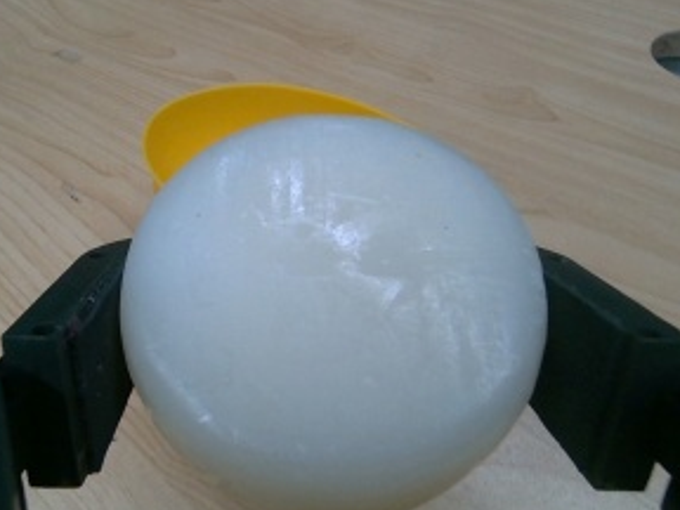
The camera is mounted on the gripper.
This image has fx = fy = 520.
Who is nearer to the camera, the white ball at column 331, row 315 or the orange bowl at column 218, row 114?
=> the white ball
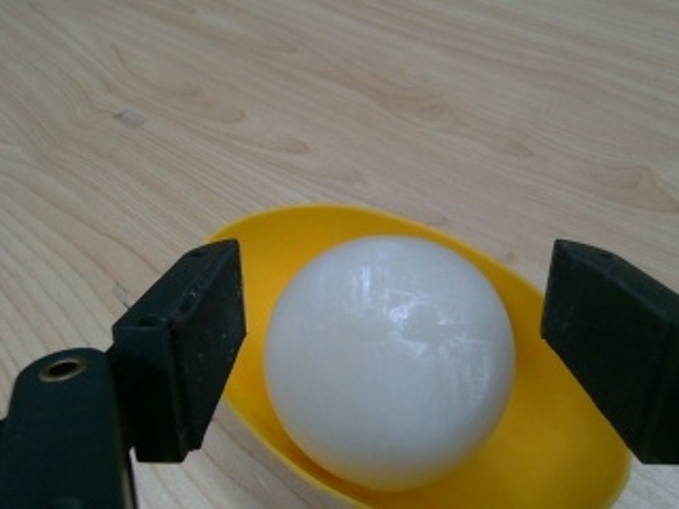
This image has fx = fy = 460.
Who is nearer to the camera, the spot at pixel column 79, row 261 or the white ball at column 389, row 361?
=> the white ball at column 389, row 361
